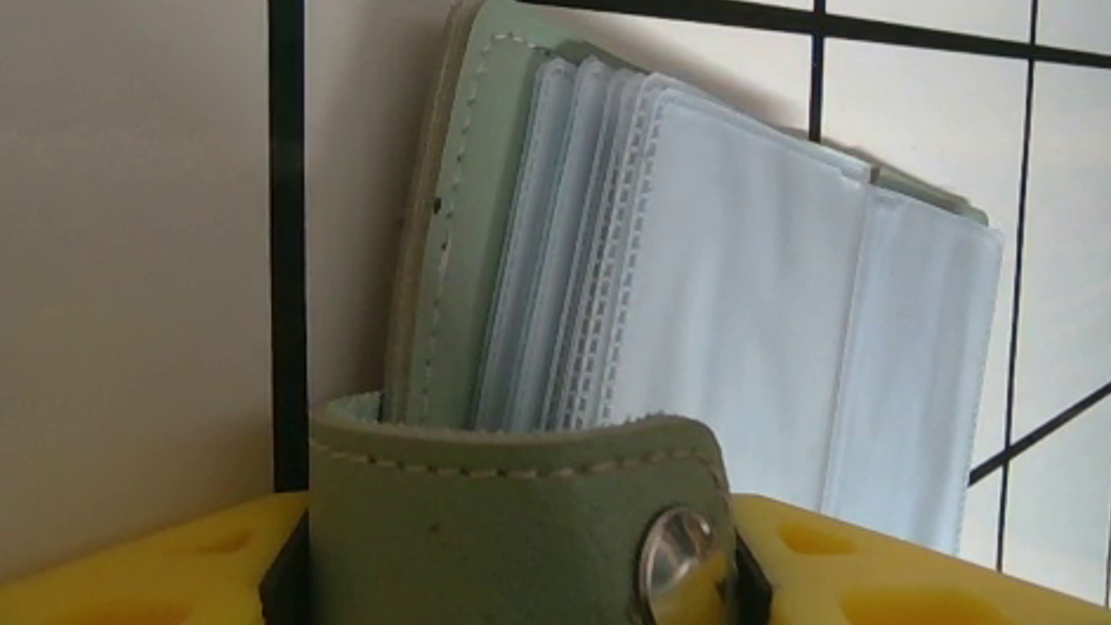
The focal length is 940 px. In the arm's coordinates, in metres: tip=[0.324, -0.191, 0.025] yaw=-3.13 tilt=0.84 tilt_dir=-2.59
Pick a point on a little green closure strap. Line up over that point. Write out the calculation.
Little green closure strap: pixel (484, 562)
Where the gripper would land: (413, 490)
Offset right in the picture ~ -0.018 m (as if seen from straight overhead; perspective puts the point's pixel right of the landing spot)
Offset up in the picture ~ 0.008 m (as if seen from straight overhead; perspective puts the point's pixel below the landing spot)
Picture right, in the arm's axes = (cos(yaw), sin(yaw)) = (cos(-3.13), sin(-3.13)) = (-1.000, -0.012)
Picture up, in the arm's axes = (-sin(yaw), cos(yaw)) = (0.012, -1.000)
Move = offset right * picture right + offset up * picture up = -0.018 * (-1.000, -0.012) + 0.008 * (0.012, -1.000) = (0.018, -0.008) m
Goal = tip + move = (0.324, -0.191) + (0.018, -0.008) = (0.342, -0.199) m
Length of the move = sqrt(0.018**2 + (-0.008)**2) = 0.01970 m
Lined up before moving (within 0.02 m)? 0.01970 < 0.02, so yes
